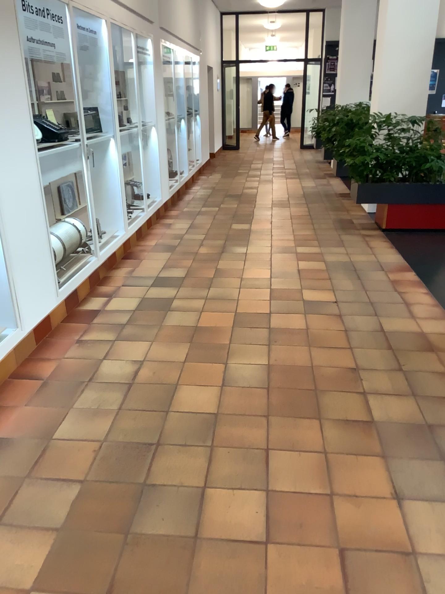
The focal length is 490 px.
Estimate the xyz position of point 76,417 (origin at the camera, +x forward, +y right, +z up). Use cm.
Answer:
(244, -72, -63)

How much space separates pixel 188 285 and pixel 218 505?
7.90 ft

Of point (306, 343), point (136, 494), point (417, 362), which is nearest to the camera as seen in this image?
point (136, 494)

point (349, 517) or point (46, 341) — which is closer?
point (349, 517)

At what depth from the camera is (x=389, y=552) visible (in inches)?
66.7

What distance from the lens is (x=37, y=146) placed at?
344 cm

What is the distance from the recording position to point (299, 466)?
209 centimetres

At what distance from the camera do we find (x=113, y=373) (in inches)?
111

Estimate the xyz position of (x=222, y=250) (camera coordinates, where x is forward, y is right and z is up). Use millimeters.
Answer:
(4973, 10, 404)

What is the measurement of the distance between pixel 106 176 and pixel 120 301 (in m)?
1.19

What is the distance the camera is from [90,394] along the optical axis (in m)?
2.63

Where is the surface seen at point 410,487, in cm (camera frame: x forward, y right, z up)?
(197, 76, -79)

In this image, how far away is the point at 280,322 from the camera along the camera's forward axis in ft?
11.2

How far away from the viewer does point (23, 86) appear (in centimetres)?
285

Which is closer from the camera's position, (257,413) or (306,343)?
(257,413)

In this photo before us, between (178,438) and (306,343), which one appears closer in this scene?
(178,438)

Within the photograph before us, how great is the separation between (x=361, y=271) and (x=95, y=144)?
8.26ft

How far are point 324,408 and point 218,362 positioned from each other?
2.38ft

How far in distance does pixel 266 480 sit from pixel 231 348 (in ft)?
3.78

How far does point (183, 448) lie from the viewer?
222 cm

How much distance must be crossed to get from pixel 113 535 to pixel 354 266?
3.32 meters

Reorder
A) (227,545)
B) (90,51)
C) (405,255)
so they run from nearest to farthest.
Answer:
(227,545) → (90,51) → (405,255)

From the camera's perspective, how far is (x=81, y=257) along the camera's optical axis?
3.92 meters
